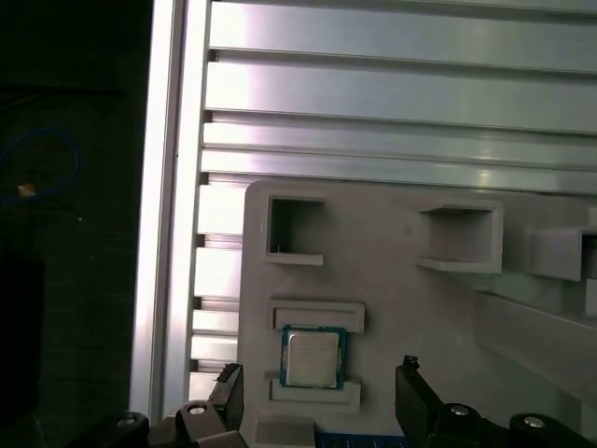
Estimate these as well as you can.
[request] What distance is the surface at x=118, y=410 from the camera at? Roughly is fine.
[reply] Approx. 43 in.
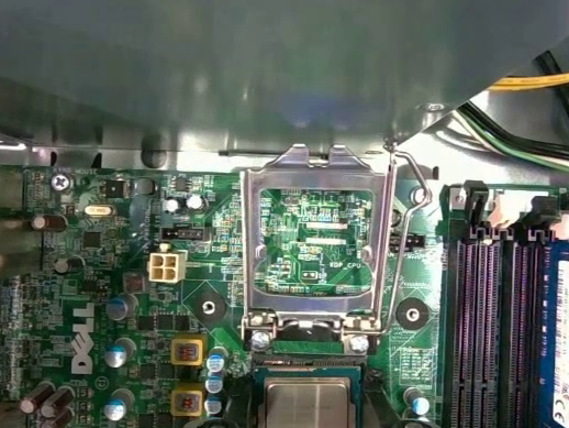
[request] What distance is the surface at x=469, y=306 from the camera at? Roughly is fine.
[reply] Approx. 6 in.
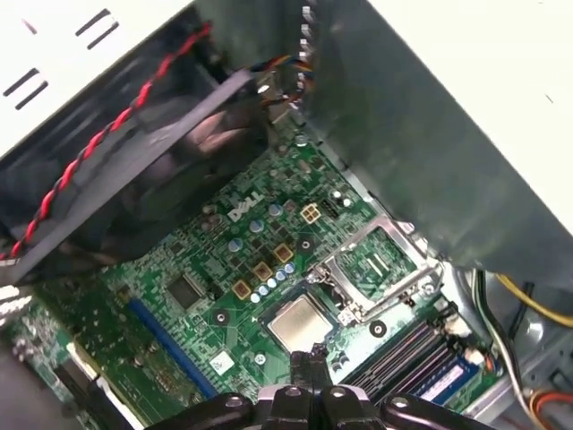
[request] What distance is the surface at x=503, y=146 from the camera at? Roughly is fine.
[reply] Approx. 4 in.
